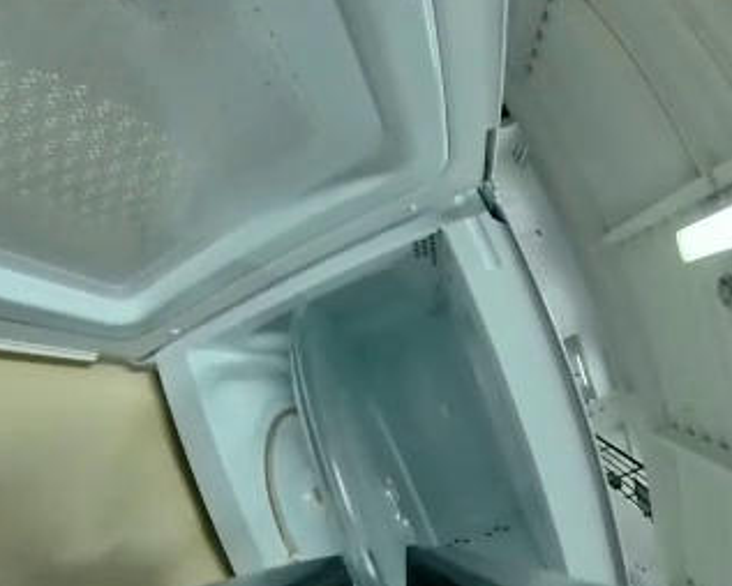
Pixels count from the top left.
<question>Depth-wise, the surface at x=326, y=164 or the surface at x=599, y=215: which comes first?
Options: the surface at x=326, y=164 | the surface at x=599, y=215</question>
<answer>the surface at x=326, y=164</answer>
<question>What's the depth of the surface at x=483, y=190 in this frame?
Options: 297 mm | 185 mm</question>
<answer>185 mm</answer>
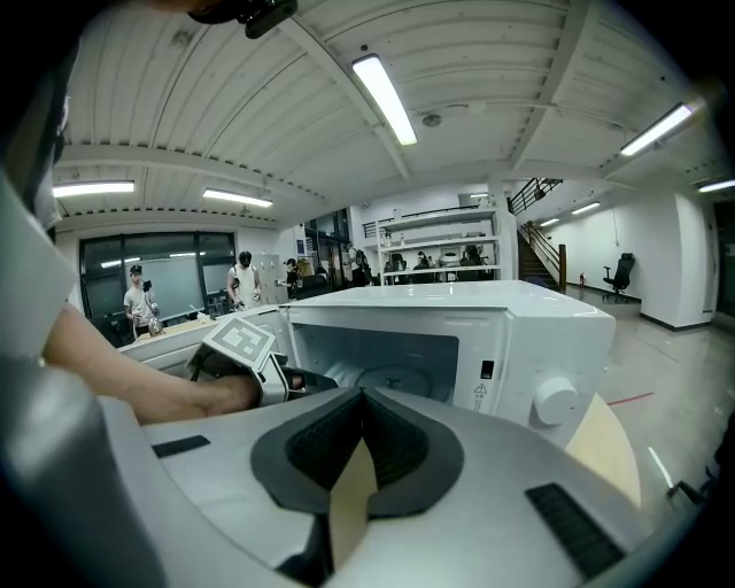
<question>Depth-wise, the surface at x=333, y=163 or the surface at x=481, y=365: which comes first?
Options: the surface at x=333, y=163 | the surface at x=481, y=365</question>
<answer>the surface at x=481, y=365</answer>
<question>What's the depth of the surface at x=358, y=176 in this frame?
Options: 1828 mm | 1208 mm | 798 mm | 2767 mm</question>
<answer>2767 mm</answer>
